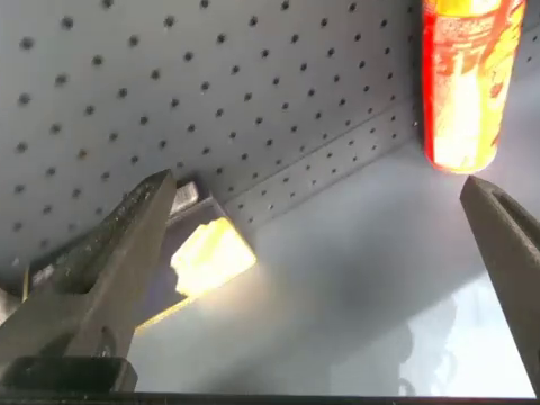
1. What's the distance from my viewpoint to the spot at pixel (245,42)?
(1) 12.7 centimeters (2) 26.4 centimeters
2
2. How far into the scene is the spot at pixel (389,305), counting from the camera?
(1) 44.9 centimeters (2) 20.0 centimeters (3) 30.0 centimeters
3
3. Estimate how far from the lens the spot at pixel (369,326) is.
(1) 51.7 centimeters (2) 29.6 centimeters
2
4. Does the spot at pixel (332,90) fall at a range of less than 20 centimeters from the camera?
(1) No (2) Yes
1
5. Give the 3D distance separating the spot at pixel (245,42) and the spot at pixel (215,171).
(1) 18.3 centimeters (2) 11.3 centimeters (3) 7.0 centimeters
2
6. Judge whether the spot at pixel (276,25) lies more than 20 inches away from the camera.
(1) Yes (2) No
2
